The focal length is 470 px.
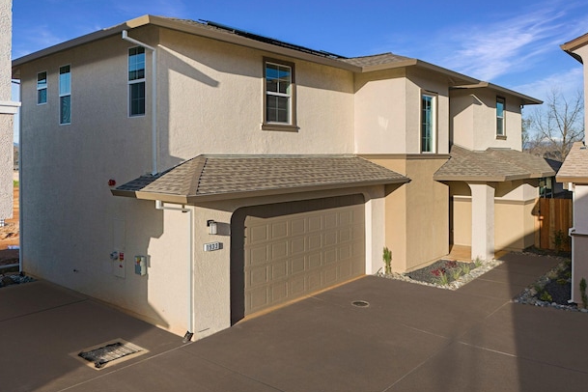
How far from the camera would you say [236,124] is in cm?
1044

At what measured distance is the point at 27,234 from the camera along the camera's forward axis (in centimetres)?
1322

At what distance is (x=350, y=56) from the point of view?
16658mm

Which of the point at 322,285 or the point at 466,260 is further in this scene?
the point at 466,260

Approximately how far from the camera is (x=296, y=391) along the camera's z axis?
6653 millimetres

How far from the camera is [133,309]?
9.85 metres

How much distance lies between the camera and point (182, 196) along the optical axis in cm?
783

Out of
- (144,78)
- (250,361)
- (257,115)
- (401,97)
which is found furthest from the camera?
(401,97)

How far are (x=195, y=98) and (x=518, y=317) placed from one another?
801cm

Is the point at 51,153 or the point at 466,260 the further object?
the point at 466,260

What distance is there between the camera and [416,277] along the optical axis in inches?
519

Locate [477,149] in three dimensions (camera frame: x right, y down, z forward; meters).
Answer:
(6.77, -1.73, 17.45)

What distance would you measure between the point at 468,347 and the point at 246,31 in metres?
9.02

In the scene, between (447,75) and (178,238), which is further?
(447,75)

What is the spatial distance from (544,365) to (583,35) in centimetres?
757

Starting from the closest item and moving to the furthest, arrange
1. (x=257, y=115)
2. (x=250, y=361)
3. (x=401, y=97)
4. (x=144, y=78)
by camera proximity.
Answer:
(x=250, y=361), (x=144, y=78), (x=257, y=115), (x=401, y=97)

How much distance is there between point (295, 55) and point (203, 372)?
7.32 metres

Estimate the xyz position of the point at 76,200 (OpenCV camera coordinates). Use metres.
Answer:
(-5.16, 0.10, 11.23)

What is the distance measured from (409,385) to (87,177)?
8.20 m

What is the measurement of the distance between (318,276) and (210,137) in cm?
433

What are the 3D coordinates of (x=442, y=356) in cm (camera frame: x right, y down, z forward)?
(246, 265, 782)

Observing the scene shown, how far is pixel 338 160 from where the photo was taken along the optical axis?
13131 mm

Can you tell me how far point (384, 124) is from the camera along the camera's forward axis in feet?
44.3
